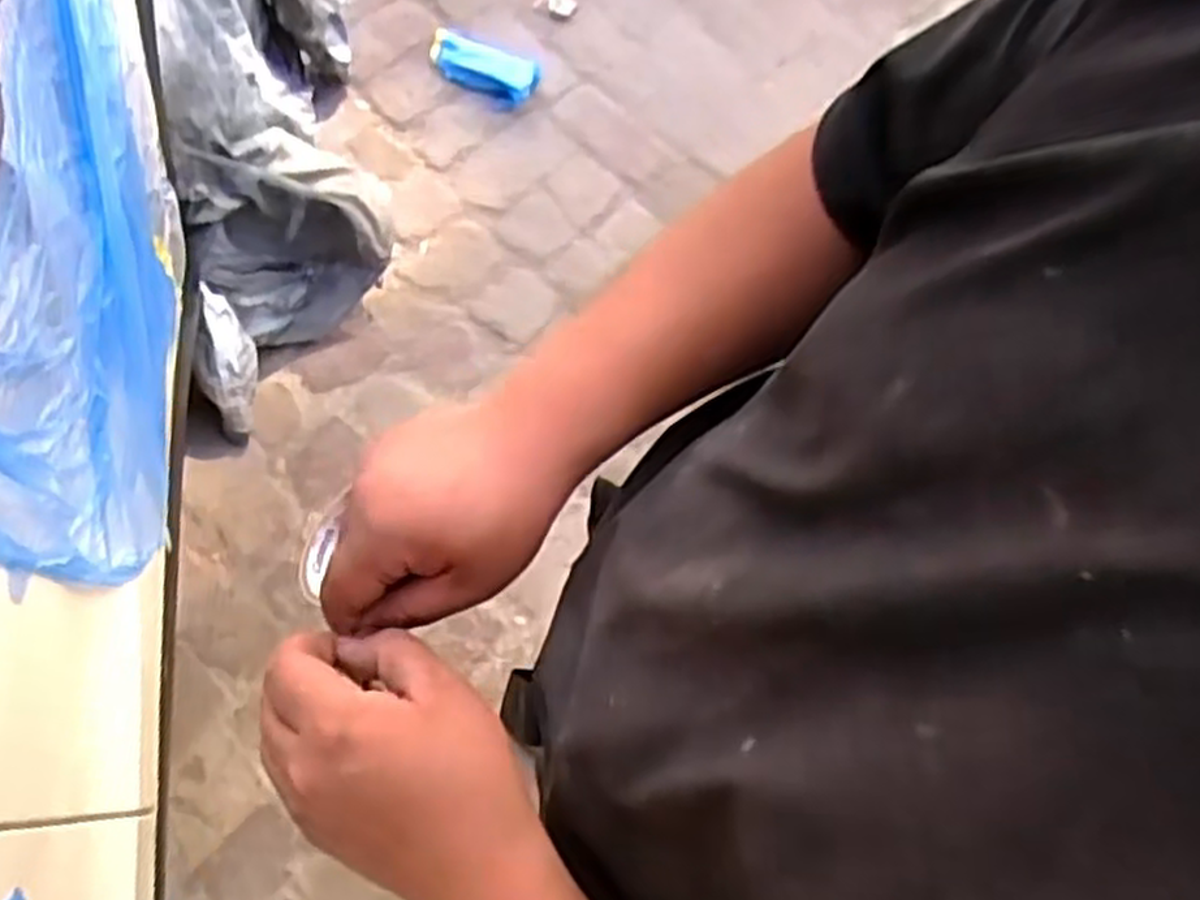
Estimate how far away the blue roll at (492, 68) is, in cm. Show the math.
Endpoints: (430, 49), (538, 88)
True size ≈ 20.7 cm
Size in the image = √((538 - 430)² + (88 - 49)²) = 115 px
Focal length ≈ 960 px
Distance from the camera = focal length × true size / size in the image = 960 × 20.7 / 115 = 172.8 cm
